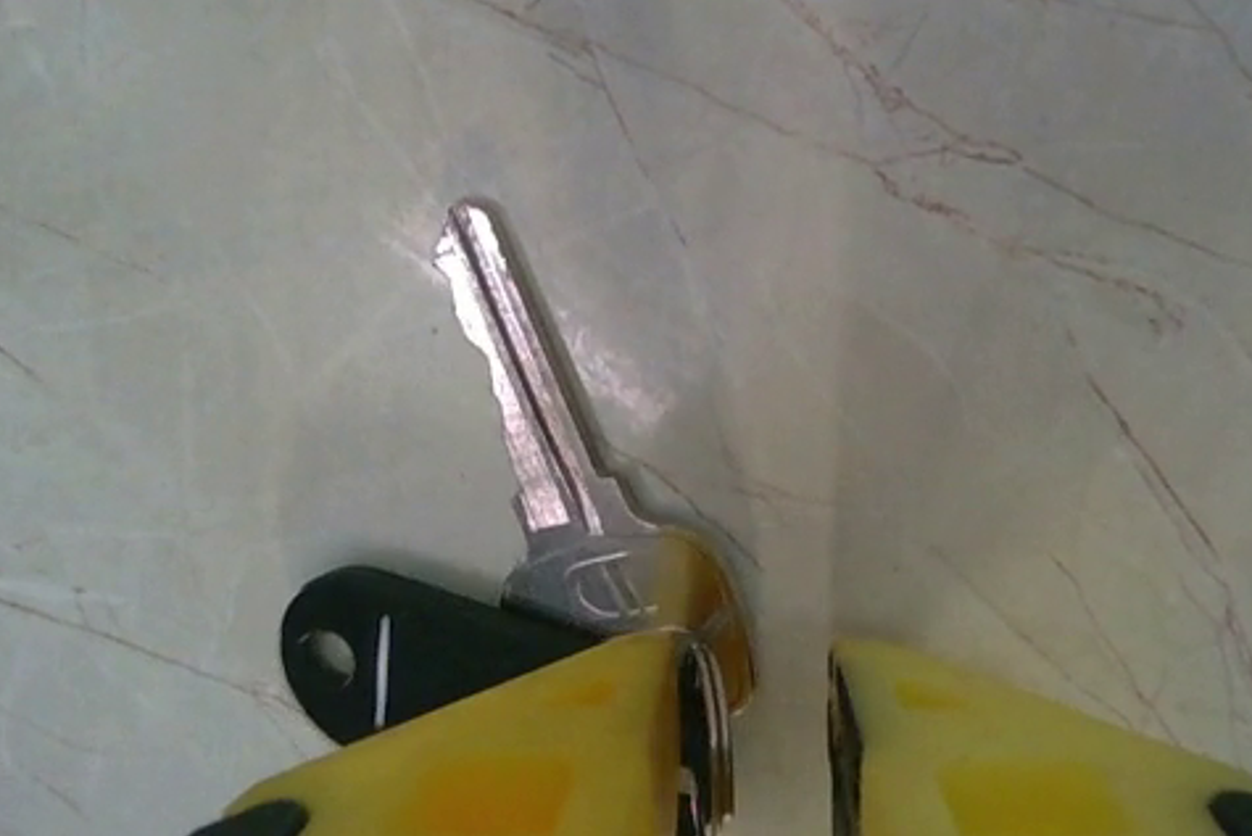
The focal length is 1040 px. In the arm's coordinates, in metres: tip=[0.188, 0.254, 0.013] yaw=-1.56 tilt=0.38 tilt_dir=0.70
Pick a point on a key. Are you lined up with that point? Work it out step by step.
Key: pixel (533, 391)
Where the gripper would land: (760, 675)
Error right in the image ≈ -0.022 m
Error up in the image ≈ 0.026 m
Image right, in the arm's axes = (cos(yaw), sin(yaw)) = (cos(-1.56), sin(-1.56)) = (0.011, -1.000)
Image up, in the arm's axes = (-sin(yaw), cos(yaw)) = (1.000, 0.011)
Move = error right × image right + error up × image up = -0.022 × (0.011, -1.000) + 0.026 × (1.000, 0.011) = (0.026, 0.022) m
Target = tip + move = (0.188, 0.254) + (0.026, 0.022) = (0.214, 0.276) m
Length of the move = √(0.026² + 0.022²) = 0.034 m
Lined up (within 0.02 m)? 0.034 ≥ 0.02, so no
